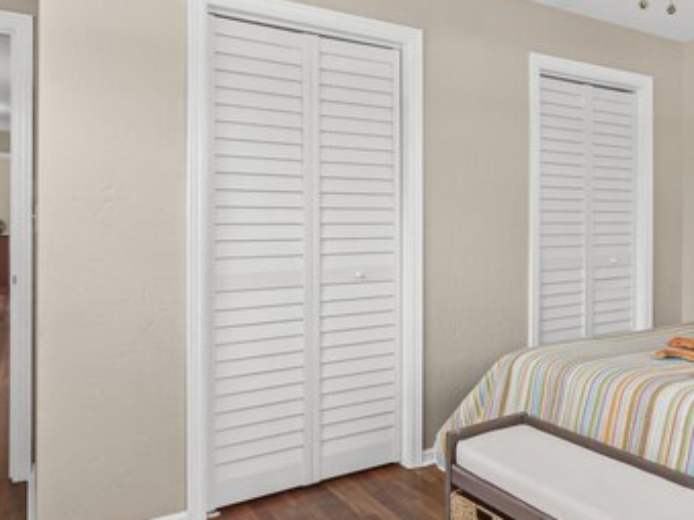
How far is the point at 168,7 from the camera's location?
2.49 metres

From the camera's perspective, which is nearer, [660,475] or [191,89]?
[660,475]

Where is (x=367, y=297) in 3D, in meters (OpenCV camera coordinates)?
(0.11, 0.17, 2.96)

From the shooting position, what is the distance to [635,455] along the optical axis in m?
1.76

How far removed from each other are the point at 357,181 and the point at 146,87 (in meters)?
0.93

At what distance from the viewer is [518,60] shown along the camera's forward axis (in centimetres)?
321

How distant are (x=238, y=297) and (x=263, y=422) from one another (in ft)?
1.77

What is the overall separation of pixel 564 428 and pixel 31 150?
8.17 ft

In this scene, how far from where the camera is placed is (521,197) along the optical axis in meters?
3.25

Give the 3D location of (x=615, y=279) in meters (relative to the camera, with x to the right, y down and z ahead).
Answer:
(1.66, 0.12, 3.65)

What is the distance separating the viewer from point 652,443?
68.3 inches

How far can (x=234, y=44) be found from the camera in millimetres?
2652

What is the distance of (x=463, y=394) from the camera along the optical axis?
3.16m

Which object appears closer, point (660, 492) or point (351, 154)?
point (660, 492)

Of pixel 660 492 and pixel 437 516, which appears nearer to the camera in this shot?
pixel 660 492

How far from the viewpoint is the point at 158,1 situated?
2.48 meters

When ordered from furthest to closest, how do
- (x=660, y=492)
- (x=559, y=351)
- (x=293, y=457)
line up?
(x=293, y=457), (x=559, y=351), (x=660, y=492)

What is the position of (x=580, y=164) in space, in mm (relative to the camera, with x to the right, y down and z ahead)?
(1370, -559, 3475)

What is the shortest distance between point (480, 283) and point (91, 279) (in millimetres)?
1730

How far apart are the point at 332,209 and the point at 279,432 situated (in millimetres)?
985

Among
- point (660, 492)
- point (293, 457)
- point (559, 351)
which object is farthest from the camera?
point (293, 457)

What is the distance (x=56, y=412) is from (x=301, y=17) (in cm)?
177

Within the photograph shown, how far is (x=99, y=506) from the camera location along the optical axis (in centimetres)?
248
